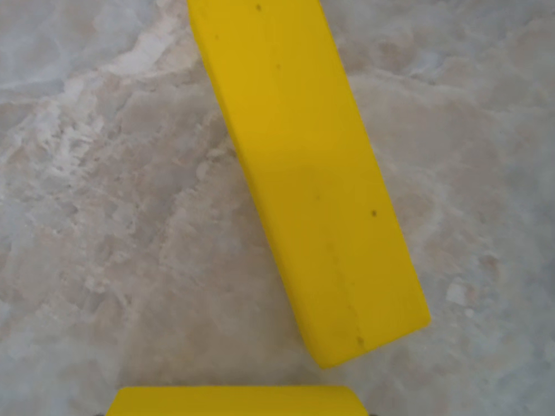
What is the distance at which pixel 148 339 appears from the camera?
99 millimetres

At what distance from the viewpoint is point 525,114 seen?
0.12 metres

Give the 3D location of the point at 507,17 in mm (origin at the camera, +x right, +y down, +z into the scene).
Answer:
(65, -51, 118)

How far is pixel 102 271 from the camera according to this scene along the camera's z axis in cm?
9.8

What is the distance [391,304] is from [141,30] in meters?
0.09

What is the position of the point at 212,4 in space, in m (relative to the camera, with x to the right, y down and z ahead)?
(-0.016, -0.045, 0.090)

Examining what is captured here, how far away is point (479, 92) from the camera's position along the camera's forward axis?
0.382 feet

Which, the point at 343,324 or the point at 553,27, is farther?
the point at 553,27

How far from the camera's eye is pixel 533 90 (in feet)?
0.39

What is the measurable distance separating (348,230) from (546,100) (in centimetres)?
7.3

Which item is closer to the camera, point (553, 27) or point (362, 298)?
point (362, 298)

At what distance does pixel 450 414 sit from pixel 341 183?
72 mm

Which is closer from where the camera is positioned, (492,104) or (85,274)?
(85,274)

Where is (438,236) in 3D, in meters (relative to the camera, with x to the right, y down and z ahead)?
(0.045, 0.008, 0.114)

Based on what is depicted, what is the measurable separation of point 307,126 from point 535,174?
2.84 inches

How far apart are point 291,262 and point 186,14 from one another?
2.74 inches

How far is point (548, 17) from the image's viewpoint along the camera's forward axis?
120mm

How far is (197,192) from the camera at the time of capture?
4.04 inches

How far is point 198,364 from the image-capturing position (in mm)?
101

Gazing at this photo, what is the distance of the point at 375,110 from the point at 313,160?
0.099ft

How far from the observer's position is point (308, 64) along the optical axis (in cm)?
9.3
